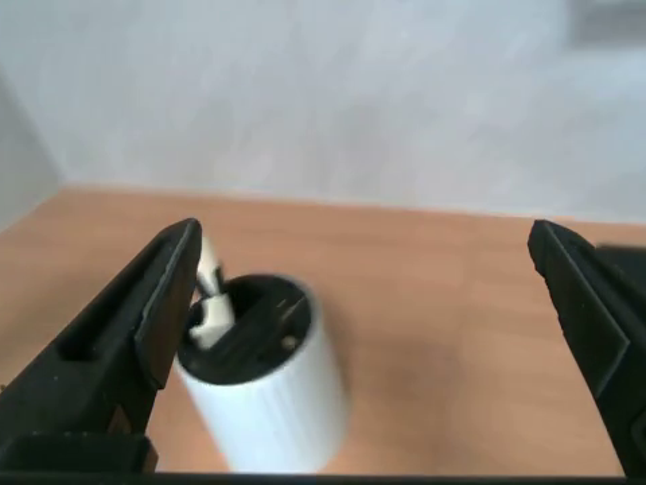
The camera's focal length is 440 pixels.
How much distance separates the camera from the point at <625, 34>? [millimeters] 553 mm.
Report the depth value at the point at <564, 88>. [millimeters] 614 mm.
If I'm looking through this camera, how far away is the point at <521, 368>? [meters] 0.540 m.
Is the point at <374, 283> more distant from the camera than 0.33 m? Yes.
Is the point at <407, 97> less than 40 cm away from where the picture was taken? No.
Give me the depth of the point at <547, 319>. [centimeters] 59.1 cm.
